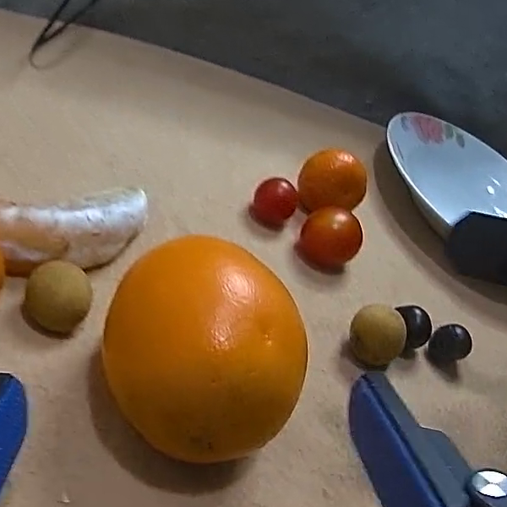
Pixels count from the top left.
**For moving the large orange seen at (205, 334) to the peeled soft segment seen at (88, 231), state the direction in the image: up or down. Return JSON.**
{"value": "up"}

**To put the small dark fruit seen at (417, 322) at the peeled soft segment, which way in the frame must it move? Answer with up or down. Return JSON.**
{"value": "up"}

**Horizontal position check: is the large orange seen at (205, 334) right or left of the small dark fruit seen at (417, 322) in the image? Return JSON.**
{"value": "left"}

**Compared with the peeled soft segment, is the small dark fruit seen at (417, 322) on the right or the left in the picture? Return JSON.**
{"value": "right"}

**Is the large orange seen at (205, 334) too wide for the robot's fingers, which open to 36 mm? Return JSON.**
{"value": true}

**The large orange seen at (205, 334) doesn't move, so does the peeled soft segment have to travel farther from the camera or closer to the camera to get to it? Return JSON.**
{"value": "closer"}

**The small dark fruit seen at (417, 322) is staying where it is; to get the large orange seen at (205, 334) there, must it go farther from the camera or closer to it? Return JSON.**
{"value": "farther"}

